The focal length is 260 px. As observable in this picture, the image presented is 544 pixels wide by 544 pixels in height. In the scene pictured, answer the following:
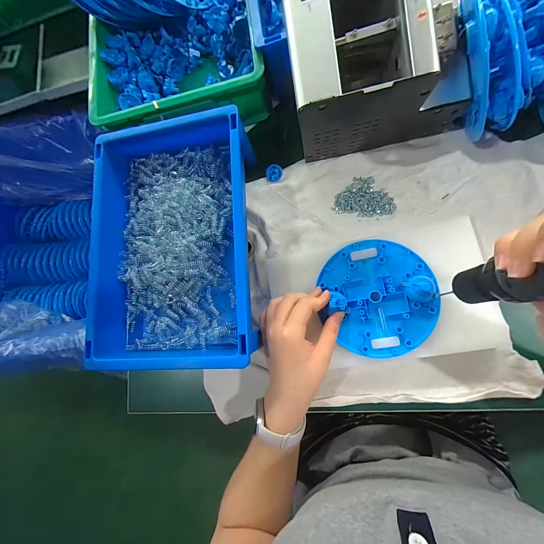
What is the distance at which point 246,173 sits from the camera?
36.8 cm

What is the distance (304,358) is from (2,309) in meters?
0.766

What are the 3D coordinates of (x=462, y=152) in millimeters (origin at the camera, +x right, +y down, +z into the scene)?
(249, -157, 334)

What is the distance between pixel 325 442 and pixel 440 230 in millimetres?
338

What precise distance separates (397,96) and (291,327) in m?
0.319

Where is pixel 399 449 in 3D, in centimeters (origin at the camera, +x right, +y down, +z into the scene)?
(16.3, 22.7, 32.6)

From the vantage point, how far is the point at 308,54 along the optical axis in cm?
24.0

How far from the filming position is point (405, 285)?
28.8cm

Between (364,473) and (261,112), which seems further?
(261,112)

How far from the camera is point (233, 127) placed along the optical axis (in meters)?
0.318

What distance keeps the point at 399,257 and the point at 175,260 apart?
275 millimetres

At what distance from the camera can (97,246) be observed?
0.323 meters

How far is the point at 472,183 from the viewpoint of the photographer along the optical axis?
1.068 feet

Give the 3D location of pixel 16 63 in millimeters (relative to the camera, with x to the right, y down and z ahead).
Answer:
(-514, -419, 512)

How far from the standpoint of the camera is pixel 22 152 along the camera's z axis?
61.6 centimetres

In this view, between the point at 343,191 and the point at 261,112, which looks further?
the point at 261,112

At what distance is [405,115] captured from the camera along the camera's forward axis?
334 mm

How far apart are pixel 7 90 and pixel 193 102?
62.3 centimetres

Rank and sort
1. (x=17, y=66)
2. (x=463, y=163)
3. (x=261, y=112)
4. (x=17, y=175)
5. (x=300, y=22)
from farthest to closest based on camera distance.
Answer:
(x=17, y=175)
(x=17, y=66)
(x=261, y=112)
(x=463, y=163)
(x=300, y=22)

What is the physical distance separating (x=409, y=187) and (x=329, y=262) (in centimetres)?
15.2

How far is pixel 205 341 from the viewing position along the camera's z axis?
0.326 meters

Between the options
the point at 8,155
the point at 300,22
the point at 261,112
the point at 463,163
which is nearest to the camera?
the point at 300,22

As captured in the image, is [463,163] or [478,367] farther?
[463,163]
